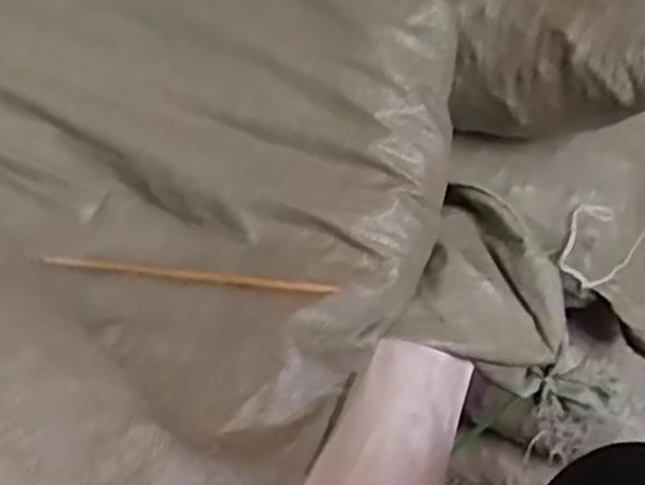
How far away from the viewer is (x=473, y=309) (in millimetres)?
640

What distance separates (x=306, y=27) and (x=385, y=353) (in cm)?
25.3

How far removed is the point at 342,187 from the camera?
0.615 meters

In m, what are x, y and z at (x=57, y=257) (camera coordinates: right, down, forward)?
(-0.193, 0.011, 0.606)

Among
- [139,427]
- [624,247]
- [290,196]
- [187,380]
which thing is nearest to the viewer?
[139,427]

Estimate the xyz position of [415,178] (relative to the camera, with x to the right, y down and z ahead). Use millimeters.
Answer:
(69, -48, 623)

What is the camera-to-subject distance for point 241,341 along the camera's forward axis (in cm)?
54.2

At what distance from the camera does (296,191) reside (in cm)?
61.2

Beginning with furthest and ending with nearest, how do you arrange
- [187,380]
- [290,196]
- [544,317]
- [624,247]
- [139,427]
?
[624,247] > [544,317] > [290,196] > [187,380] > [139,427]

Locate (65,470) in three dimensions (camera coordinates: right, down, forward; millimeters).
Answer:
(-133, 118, 431)

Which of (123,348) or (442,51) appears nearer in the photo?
(123,348)

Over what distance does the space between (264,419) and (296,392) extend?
0.089 ft

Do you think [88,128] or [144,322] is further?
[88,128]

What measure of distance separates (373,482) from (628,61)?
37.3cm

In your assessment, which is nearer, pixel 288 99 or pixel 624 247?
pixel 288 99

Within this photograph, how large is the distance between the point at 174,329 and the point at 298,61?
0.226 meters

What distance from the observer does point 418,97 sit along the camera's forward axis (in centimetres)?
62.3

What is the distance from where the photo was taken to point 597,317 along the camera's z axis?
0.880m

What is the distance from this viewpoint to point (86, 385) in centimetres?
45.5

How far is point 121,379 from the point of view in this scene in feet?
1.552

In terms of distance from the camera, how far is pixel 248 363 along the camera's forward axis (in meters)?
0.533

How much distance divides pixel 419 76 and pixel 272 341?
233 millimetres

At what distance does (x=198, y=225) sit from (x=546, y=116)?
31.0cm
